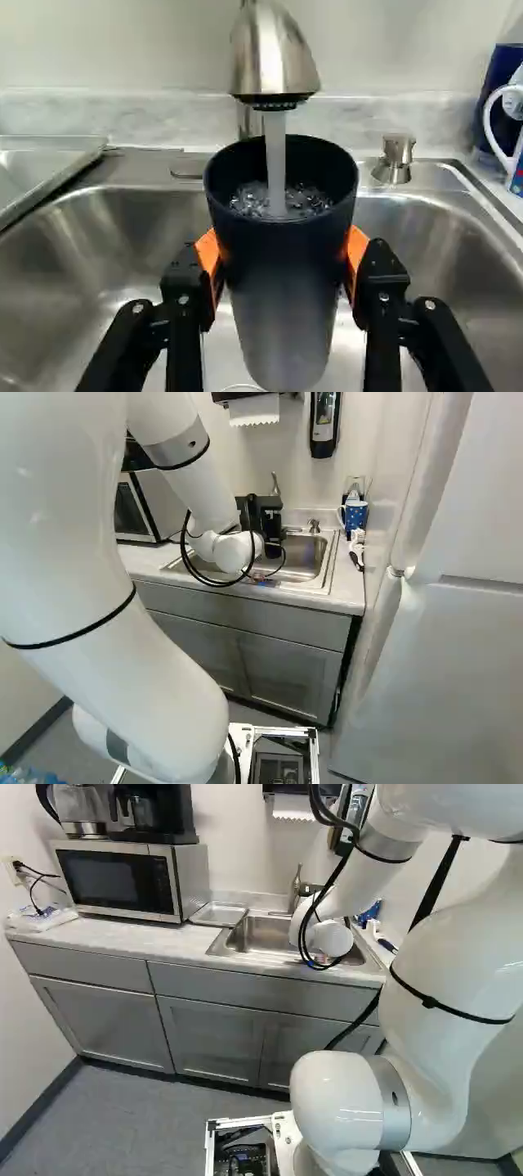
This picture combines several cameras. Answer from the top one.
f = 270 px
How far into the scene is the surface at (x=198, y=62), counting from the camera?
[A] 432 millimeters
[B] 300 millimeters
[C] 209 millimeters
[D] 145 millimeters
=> A
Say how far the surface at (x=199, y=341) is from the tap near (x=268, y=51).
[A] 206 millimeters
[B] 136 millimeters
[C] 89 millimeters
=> B
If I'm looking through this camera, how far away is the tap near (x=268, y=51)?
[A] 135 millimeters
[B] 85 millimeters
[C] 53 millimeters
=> A
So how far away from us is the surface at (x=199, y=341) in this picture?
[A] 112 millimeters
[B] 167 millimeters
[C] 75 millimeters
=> A
